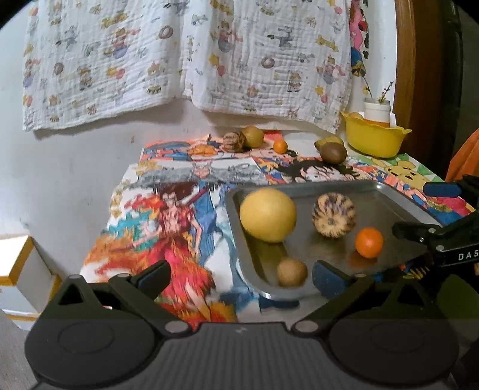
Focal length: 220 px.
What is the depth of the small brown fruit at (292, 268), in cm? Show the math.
Physical span ~ 2.5 cm
Endpoints: (292, 257), (292, 287)
Span in the image = 287 - 257 = 30 px
Distance = focal length * physical span / span in the image = 220 * 2.5 / 30 = 18.3 cm
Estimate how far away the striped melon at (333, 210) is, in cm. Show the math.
Physical span ~ 5.0 cm
Endpoints: (331, 238), (335, 192)
Span in the image = sqrt((335 - 331)**2 + (238 - 192)**2) = 46 px
Distance = focal length * physical span / span in the image = 220 * 5.0 / 46 = 23.9 cm
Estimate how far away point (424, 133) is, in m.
0.535
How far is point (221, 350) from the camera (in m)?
0.048
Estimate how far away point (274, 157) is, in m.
0.488
